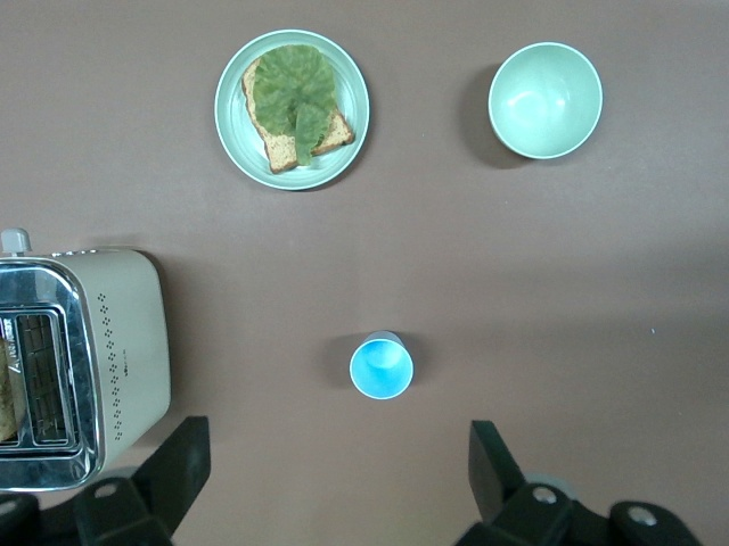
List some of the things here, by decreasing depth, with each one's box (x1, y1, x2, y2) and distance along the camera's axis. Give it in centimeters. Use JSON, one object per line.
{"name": "blue cup", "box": [350, 331, 413, 399], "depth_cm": 60.0}
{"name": "mint green plate", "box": [214, 30, 370, 190], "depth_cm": 57.6}
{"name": "bread slice", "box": [241, 58, 354, 174], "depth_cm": 56.7}
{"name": "mint green bowl", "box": [489, 42, 603, 159], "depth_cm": 56.0}
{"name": "green lettuce leaf", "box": [253, 46, 336, 165], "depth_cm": 55.2}
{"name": "white toaster", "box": [0, 229, 170, 491], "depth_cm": 45.2}

